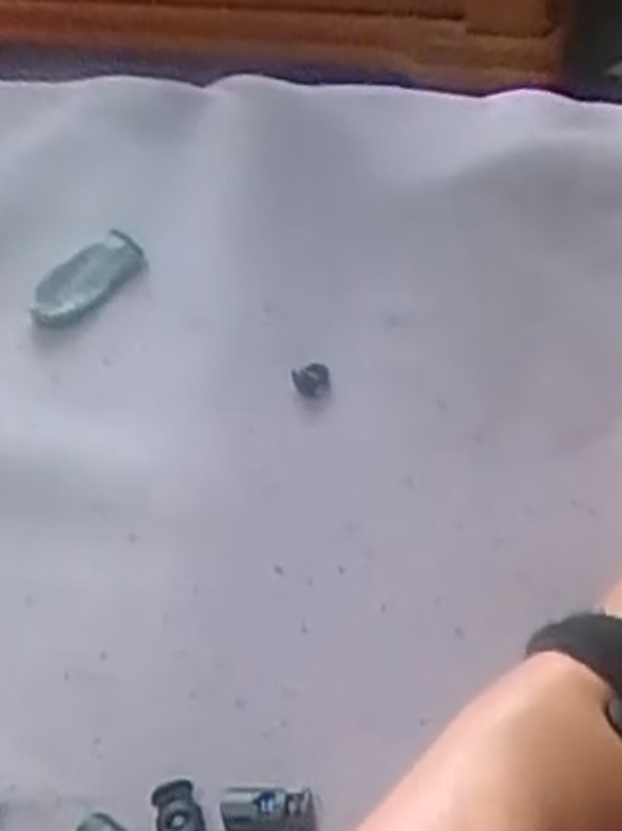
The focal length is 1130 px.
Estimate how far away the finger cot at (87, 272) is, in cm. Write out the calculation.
Edge pixels: (31, 318), (139, 244)
Actual size: about 5.9 cm
Apparent size = sqrt((139 - 31)^2 + (318 - 244)^2) = 131 px
Distance from the camera = focal length * actual size / apparent size = 1130 * 5.9 / 131 = 50.9 cm
